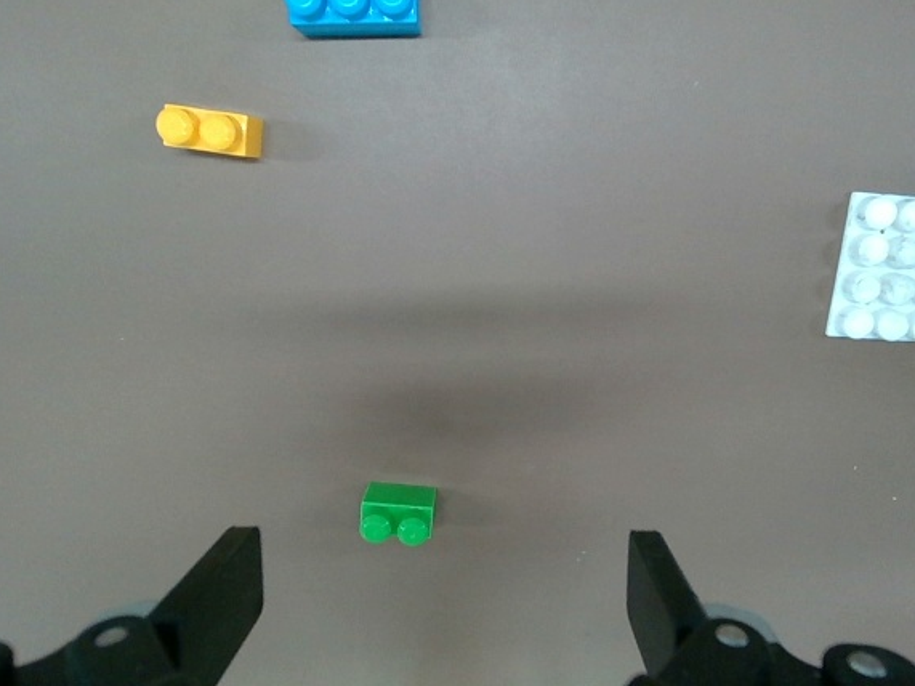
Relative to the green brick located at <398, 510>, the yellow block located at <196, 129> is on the left in the image.
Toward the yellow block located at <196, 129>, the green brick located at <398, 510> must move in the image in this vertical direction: up.
